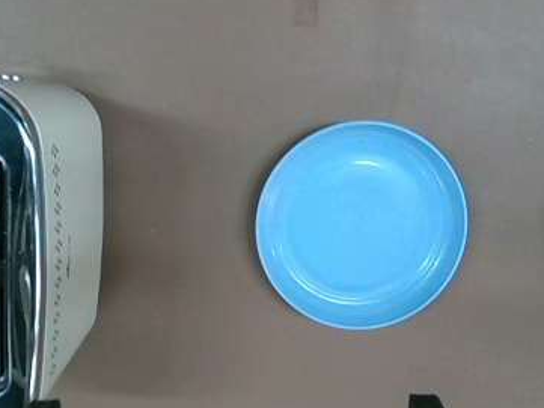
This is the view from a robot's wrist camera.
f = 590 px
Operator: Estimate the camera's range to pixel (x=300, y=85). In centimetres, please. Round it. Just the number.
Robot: 54
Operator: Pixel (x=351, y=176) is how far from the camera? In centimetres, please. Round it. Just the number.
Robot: 55
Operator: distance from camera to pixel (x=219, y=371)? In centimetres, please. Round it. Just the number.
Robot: 59
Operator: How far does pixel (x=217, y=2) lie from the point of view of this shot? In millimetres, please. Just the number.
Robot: 521
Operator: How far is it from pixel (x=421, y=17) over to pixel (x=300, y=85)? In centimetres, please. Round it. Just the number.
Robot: 13
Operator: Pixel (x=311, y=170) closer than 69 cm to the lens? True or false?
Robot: True.
